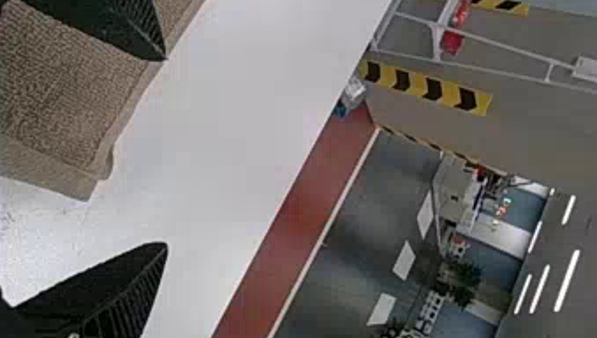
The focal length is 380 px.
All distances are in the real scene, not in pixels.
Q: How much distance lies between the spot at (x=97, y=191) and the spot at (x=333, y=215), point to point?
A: Straight-line distance, the spot at (x=97, y=191) to the spot at (x=333, y=215): 2.89 m.
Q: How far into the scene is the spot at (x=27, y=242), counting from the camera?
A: The image puts the spot at (x=27, y=242) at a depth of 0.22 m.
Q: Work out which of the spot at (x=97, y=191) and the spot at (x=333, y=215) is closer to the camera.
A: Of the spot at (x=97, y=191) and the spot at (x=333, y=215), the lower depth value goes to the spot at (x=97, y=191).
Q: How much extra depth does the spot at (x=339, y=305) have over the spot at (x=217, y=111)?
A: Subtracting the depth of the spot at (x=217, y=111) from that of the spot at (x=339, y=305) gives 3.94 m.
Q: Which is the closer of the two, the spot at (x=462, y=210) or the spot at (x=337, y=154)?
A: From the camera's viewpoint, the closer of the spot at (x=462, y=210) and the spot at (x=337, y=154) is the spot at (x=337, y=154).
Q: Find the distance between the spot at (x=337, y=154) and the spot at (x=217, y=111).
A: As the crow flies, the spot at (x=337, y=154) to the spot at (x=217, y=111) is 2.40 m.
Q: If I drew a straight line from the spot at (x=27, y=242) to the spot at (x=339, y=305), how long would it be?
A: Taking depth into account, the spot at (x=27, y=242) and the spot at (x=339, y=305) are 4.32 m apart.
